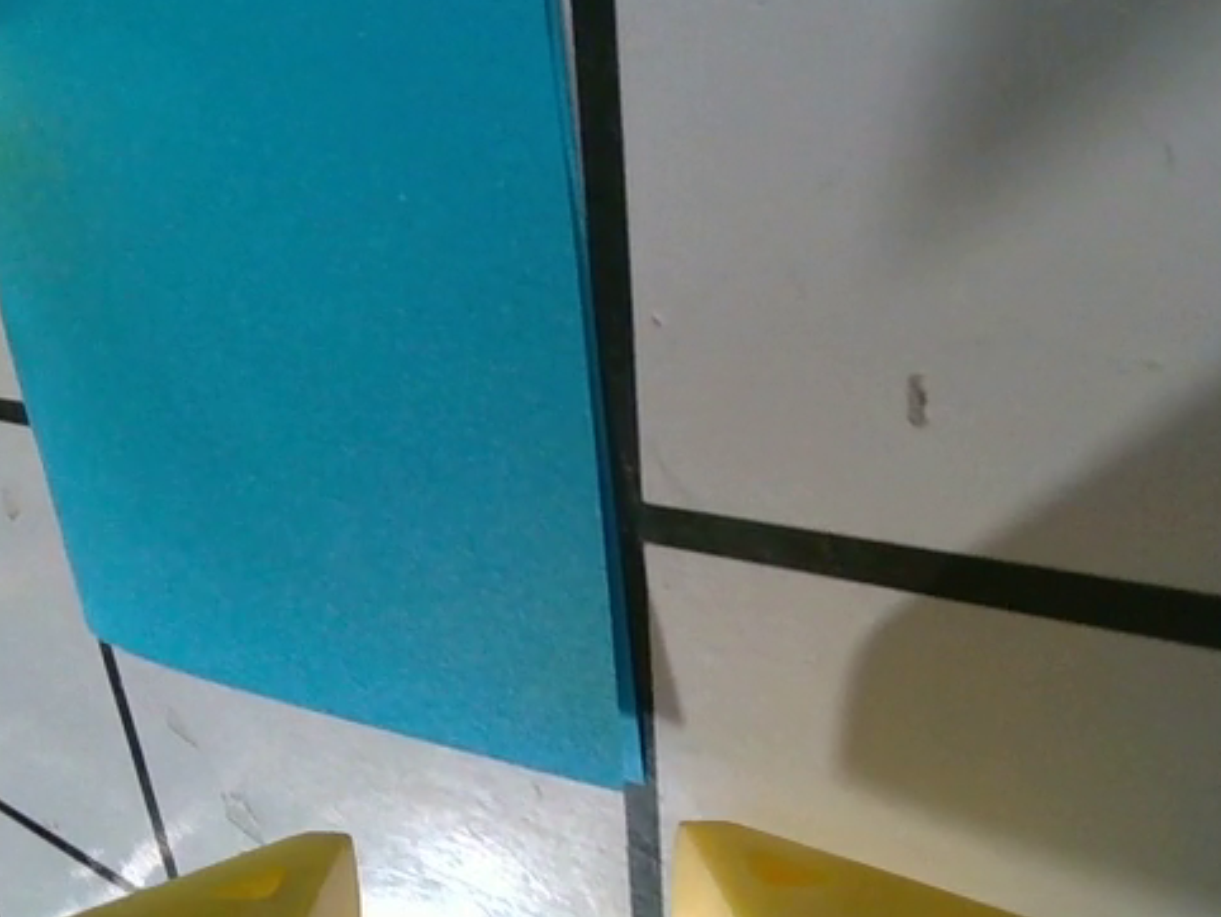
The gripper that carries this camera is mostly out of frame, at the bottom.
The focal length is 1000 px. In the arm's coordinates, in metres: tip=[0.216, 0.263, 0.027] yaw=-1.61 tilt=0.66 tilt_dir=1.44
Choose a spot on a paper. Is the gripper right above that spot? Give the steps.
Paper: pixel (287, 325)
Going straight down, the gripper lands at: (607, 786)
Gap right in the picture ≈ -0.041 m
Gap up in the picture ≈ 0.044 m
Picture right, in the arm's axes = (cos(yaw), sin(yaw)) = (cos(-1.61), sin(-1.61)) = (-0.039, -0.999)
Picture up, in the arm's axes = (-sin(yaw), cos(yaw)) = (0.999, -0.039)
Move = gap right × picture right + gap up × picture up = -0.041 × (-0.039, -0.999) + 0.044 × (0.999, -0.039) = (0.046, 0.039) m
New position = tip + move = (0.216, 0.263) + (0.046, 0.039) = (0.262, 0.302) m
Distance to move = √(0.046² + 0.039²) = 0.060 m
Lined up (within 0.02 m)? 0.060 ≥ 0.02, so no
